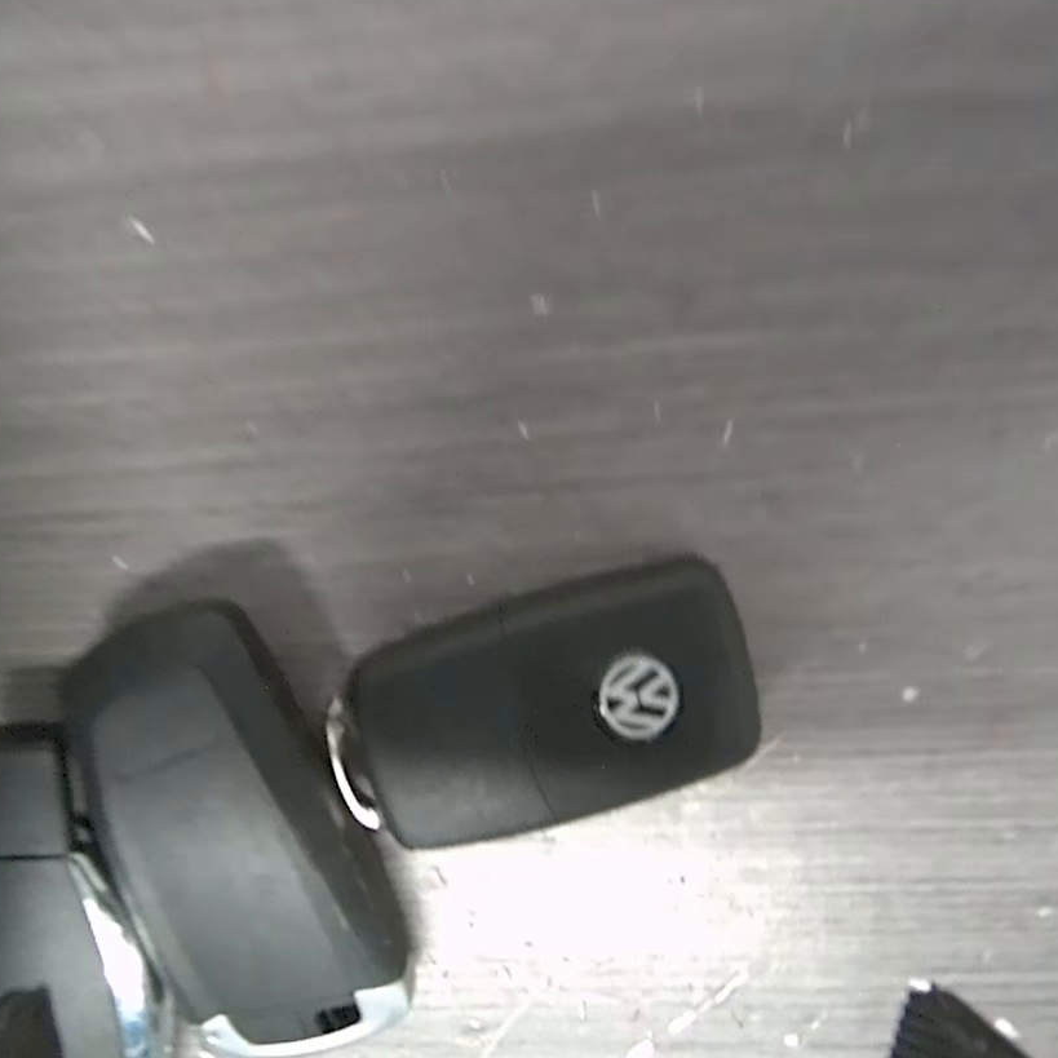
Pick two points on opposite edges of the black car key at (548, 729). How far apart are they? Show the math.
Actual size: about 3.3 cm
Edges: (511, 599), (574, 818)
Size in pixels = sqrt((574 - 511)^2 + (818 - 599)^2) = 228 px
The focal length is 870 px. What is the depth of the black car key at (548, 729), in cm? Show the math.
Depth = focal length * actual size / size in pixels = 870 * 3.3 / 228 = 12.6 cm
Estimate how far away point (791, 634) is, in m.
0.143
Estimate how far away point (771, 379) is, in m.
0.139
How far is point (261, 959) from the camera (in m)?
0.142
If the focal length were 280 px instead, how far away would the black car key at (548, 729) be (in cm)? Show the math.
Depth = focal length * actual size / size in pixels = 280 * 3.3 / 228 = 4.1 cm
